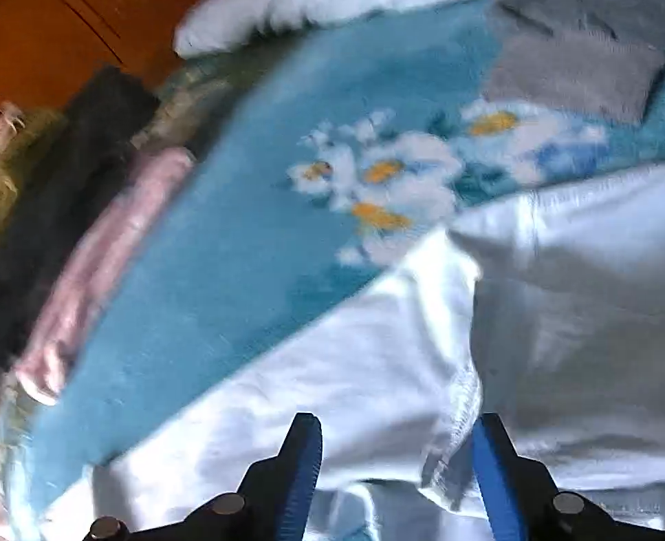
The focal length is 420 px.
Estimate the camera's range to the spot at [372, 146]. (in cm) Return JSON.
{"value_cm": 28.7}

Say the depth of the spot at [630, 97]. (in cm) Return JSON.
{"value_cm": 17.1}

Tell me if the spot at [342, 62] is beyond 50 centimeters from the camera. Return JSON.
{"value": false}

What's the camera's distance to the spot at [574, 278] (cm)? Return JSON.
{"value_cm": 14.2}

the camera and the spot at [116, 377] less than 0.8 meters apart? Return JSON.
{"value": true}

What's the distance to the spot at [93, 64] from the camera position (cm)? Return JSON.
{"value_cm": 75.0}

